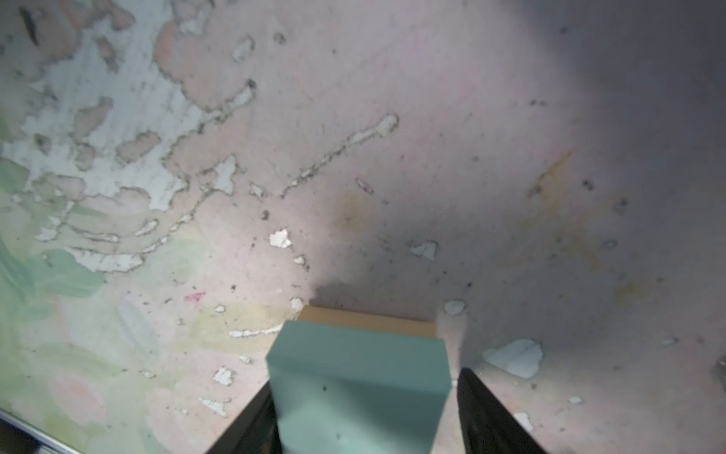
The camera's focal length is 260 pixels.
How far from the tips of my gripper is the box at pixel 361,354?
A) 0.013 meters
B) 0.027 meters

B) 0.027 meters

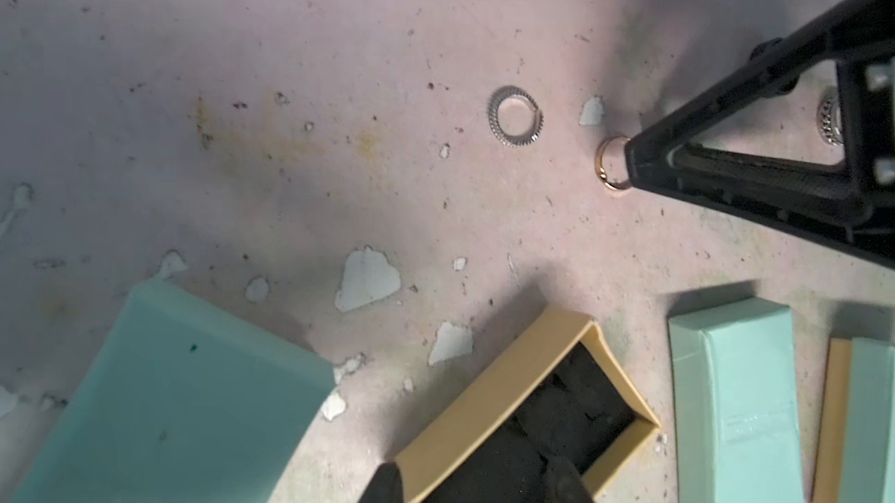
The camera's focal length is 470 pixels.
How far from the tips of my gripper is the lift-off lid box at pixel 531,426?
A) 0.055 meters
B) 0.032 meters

A) 0.055 meters

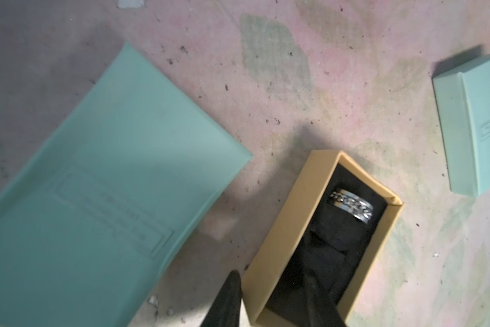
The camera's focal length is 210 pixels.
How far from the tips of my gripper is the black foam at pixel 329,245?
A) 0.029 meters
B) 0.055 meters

A) 0.029 meters

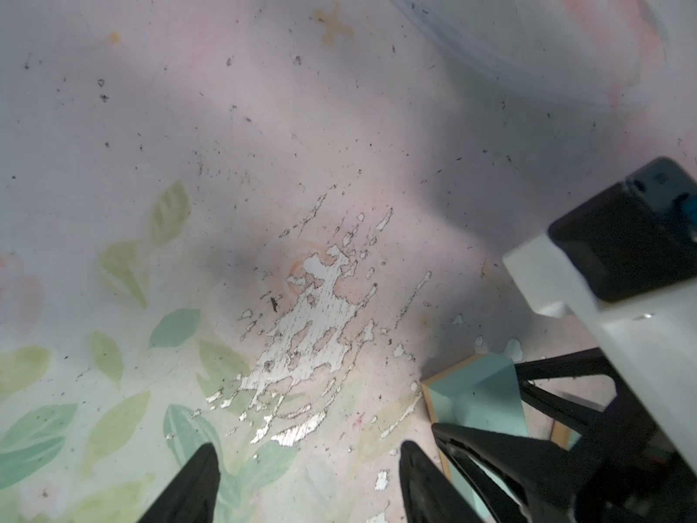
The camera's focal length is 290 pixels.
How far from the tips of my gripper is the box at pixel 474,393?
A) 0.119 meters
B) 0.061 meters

A) 0.119 meters

